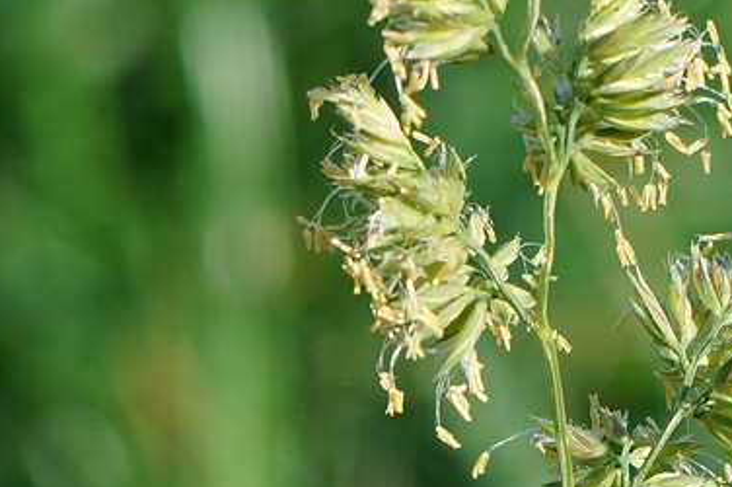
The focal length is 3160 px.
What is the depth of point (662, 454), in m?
0.198
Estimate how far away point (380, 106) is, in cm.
18.7
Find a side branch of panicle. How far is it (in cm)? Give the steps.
Position in the image: (417, 244)
Edges: (343, 76), (477, 394)
Size in the image = √((477 − 343)² + (394 − 76)²) = 345 px
Real size ≈ 2.1 cm
Depth = focal length × real size ÷ size in the image = 3160 × 2.1 ÷ 345 = 19.2 cm
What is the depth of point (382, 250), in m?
0.186
